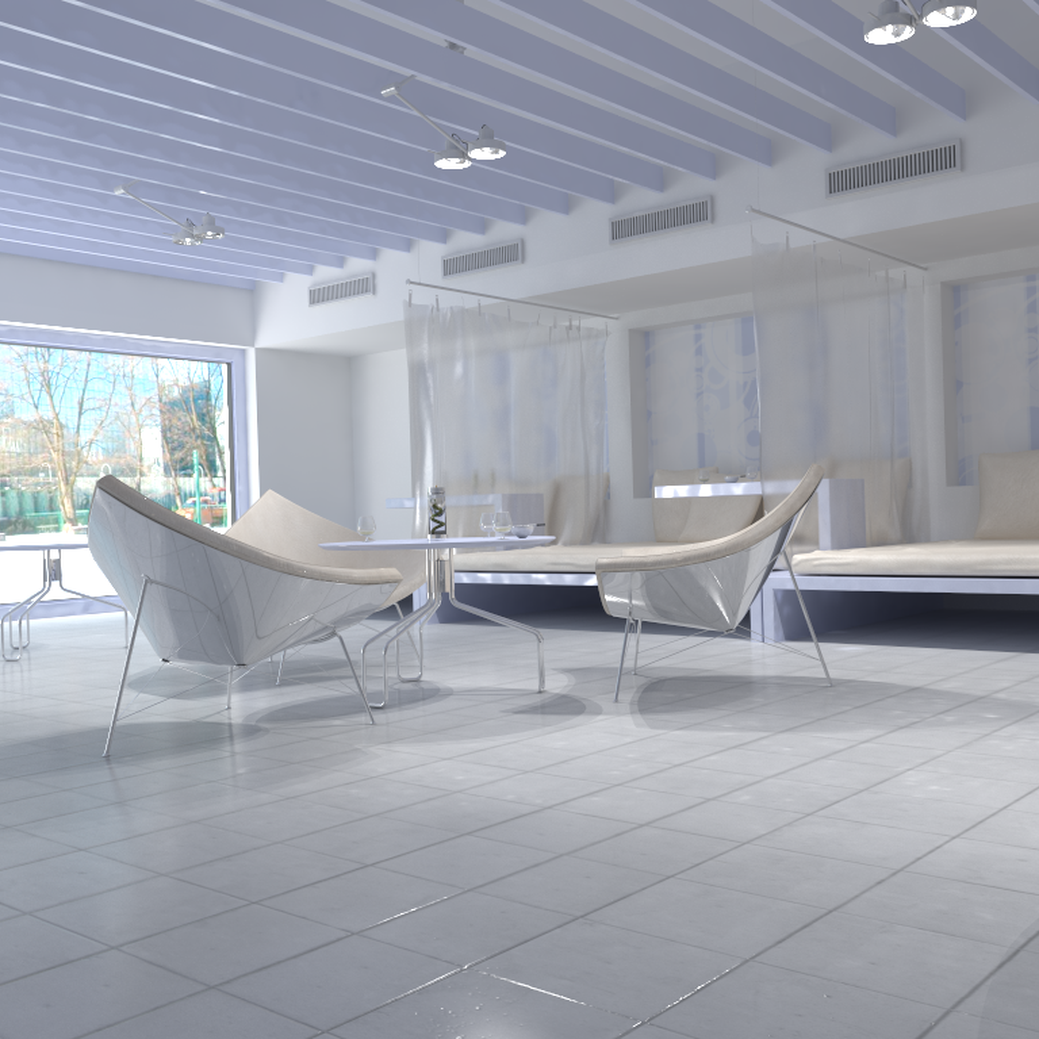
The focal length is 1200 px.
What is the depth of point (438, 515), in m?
4.18
